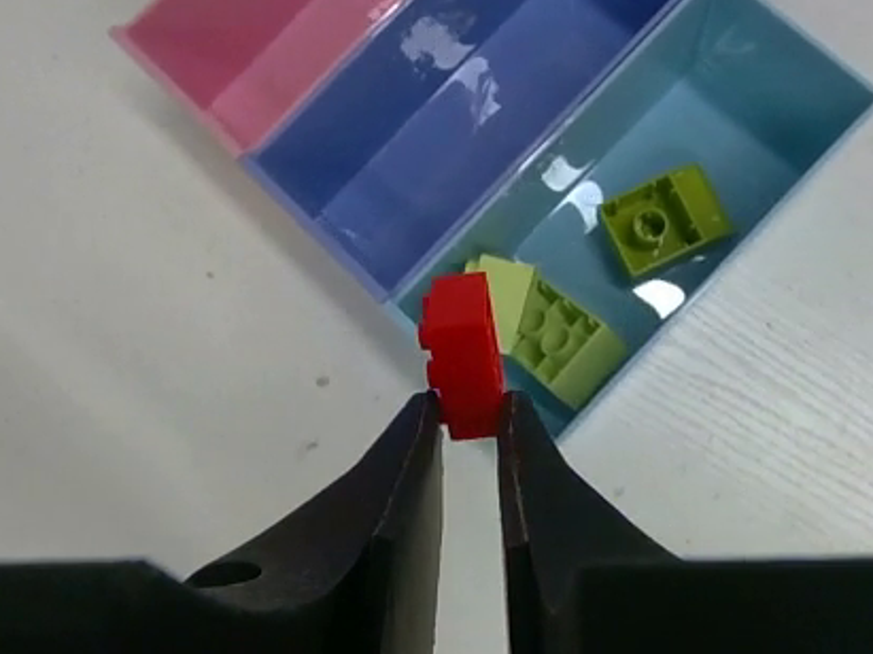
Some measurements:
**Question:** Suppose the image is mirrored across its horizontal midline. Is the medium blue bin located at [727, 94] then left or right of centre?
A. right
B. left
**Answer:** A. right

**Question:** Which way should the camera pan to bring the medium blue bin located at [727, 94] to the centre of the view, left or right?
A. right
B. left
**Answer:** A. right

